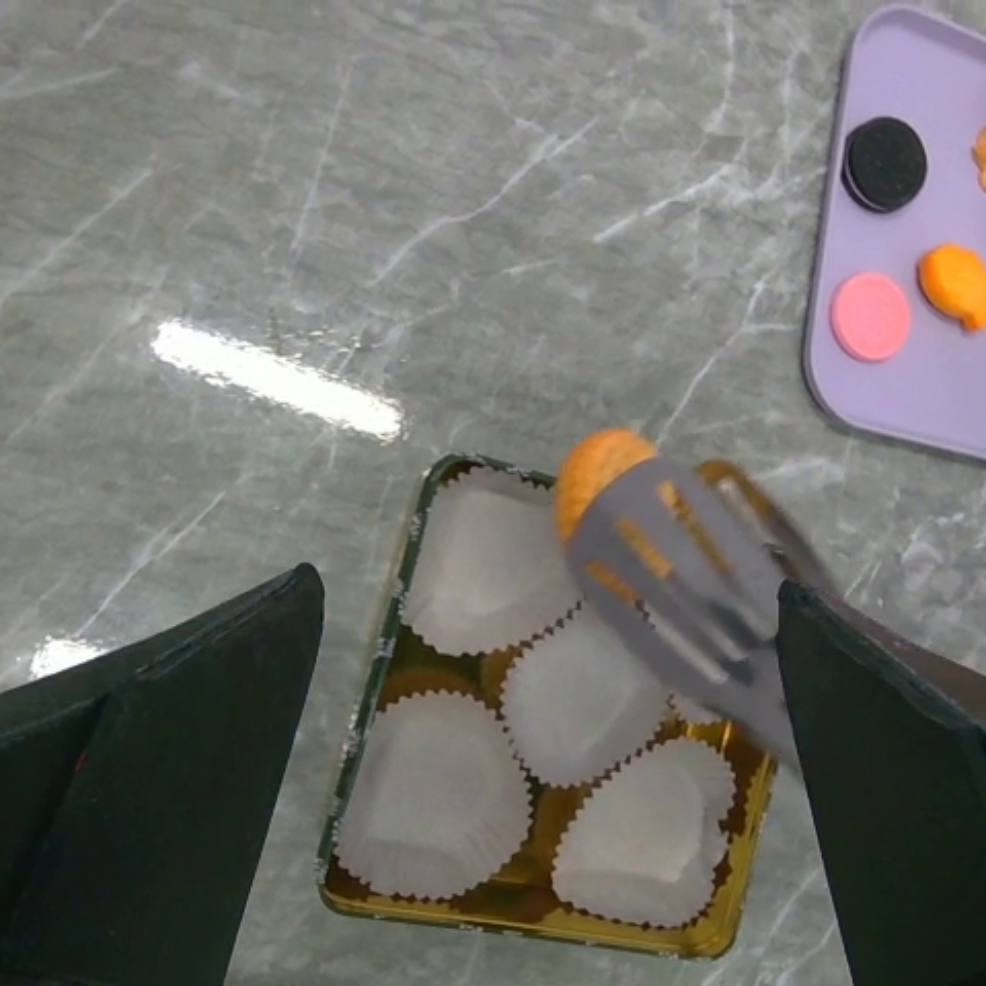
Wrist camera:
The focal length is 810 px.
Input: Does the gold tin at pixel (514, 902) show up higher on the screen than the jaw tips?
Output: no
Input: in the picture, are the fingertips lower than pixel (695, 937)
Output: no
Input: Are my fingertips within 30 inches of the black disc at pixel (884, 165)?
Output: yes
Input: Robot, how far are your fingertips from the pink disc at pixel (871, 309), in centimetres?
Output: 31.7 centimetres
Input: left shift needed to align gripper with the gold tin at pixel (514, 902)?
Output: yes
